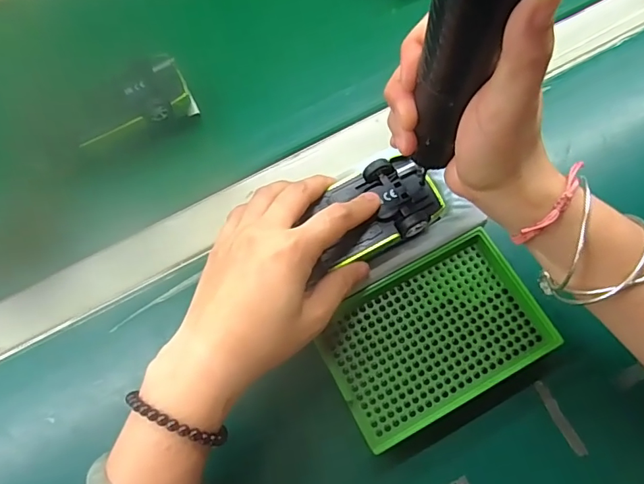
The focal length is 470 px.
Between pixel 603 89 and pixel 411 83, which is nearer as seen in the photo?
pixel 411 83

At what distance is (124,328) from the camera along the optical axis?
337 mm

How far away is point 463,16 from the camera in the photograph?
187mm

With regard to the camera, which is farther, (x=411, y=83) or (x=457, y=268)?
(x=457, y=268)

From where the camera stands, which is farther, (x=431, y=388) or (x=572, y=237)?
(x=431, y=388)

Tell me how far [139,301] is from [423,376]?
0.206m

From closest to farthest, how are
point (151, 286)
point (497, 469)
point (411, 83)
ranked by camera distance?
1. point (411, 83)
2. point (497, 469)
3. point (151, 286)

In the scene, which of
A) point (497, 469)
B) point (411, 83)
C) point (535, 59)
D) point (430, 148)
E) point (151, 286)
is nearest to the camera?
point (535, 59)

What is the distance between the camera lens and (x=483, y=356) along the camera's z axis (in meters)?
0.305

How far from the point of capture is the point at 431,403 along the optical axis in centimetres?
29.6

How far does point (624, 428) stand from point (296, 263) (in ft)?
0.773

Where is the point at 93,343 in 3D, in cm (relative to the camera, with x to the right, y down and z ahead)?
(-16.2, 7.2, 33.2)

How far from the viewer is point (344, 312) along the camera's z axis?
0.319 metres

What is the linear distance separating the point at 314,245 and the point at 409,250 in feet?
0.288

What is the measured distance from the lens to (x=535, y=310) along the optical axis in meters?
0.306

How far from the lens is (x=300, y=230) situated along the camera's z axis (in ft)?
0.841

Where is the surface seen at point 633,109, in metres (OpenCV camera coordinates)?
(0.252, -0.107, 0.379)

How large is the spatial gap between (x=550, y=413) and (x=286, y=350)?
181mm

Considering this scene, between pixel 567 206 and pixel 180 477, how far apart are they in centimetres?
23.0

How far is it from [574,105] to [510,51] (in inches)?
9.61

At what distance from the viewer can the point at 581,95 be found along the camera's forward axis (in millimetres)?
384

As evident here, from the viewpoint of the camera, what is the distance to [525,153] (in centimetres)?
22.0

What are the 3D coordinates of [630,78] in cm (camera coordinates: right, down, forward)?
(25.6, -13.6, 38.9)
